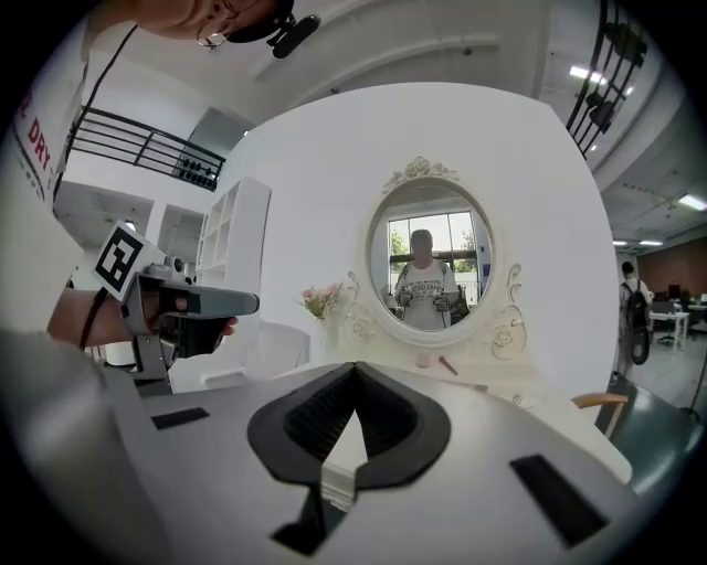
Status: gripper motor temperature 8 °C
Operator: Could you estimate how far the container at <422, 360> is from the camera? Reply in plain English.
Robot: The range from the camera to the container at <422, 360> is 0.473 metres.
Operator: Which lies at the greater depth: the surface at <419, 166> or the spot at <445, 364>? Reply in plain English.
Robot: Checking the surface at <419, 166> against the spot at <445, 364>, the farther from the camera turns out to be the surface at <419, 166>.
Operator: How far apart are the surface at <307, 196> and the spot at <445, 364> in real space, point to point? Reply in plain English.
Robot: The surface at <307, 196> and the spot at <445, 364> are 1.072 metres apart.
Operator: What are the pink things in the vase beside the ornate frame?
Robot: Flowers
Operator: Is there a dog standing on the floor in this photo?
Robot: No, there is no dog in view.
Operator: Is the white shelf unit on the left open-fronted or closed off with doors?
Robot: Open-fronted
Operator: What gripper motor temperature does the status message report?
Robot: 8 °C
